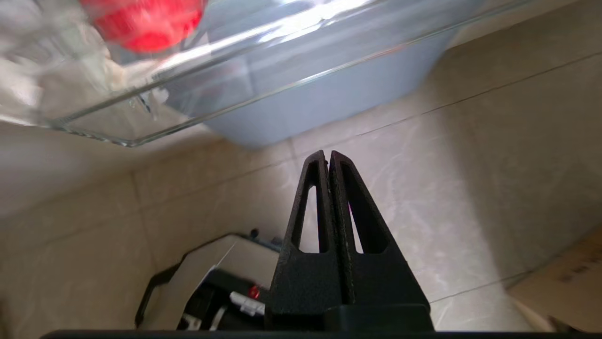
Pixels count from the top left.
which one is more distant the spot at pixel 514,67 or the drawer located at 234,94 The spot at pixel 514,67
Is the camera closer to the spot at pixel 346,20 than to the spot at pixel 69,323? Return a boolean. True
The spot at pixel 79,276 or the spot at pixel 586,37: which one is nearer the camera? The spot at pixel 586,37
